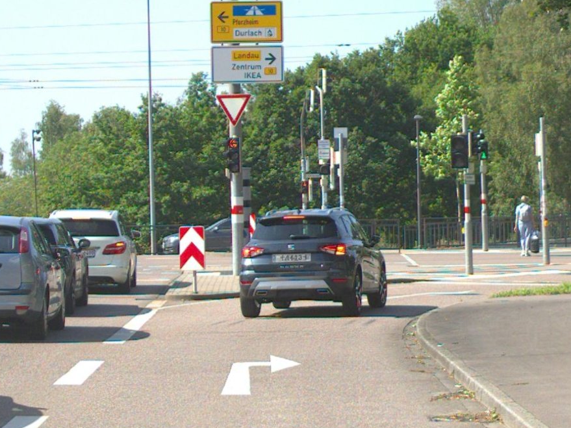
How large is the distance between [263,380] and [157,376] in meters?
1.02

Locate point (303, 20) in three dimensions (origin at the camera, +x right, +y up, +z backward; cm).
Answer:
(40, 437, -5069)

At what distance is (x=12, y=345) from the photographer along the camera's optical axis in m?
25.4

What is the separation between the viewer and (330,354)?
23858 millimetres

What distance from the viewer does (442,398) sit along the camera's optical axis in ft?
59.8

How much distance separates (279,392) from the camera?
61.9 feet

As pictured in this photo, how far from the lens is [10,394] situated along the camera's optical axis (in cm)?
1859

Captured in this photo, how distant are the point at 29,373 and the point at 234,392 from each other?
299 centimetres

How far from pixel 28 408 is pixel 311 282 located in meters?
14.0

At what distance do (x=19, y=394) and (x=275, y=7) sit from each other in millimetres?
32626

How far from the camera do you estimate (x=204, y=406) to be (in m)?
17.5

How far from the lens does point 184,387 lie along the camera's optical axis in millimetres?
19351

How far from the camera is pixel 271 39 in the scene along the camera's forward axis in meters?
50.7

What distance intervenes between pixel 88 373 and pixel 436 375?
10.9ft

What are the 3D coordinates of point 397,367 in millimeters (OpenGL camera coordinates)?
(1096, -1491, -21676)

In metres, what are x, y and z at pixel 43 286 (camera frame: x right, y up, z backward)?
(-2.82, -0.84, -25.95)

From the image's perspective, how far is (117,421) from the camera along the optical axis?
16.2 m
